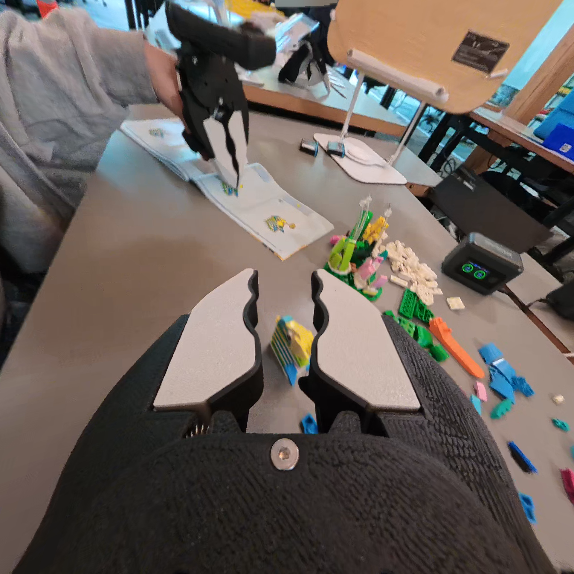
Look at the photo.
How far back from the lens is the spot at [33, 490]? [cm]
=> I'd estimate 13.3 cm.
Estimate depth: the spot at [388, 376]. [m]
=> I'd say 0.070 m.
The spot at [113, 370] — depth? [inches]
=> Close to 7.0 in.
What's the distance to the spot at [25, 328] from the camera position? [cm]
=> About 18.1 cm from the camera.
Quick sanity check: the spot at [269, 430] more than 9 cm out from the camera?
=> yep
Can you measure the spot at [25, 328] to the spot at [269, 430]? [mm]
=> Around 199 mm.
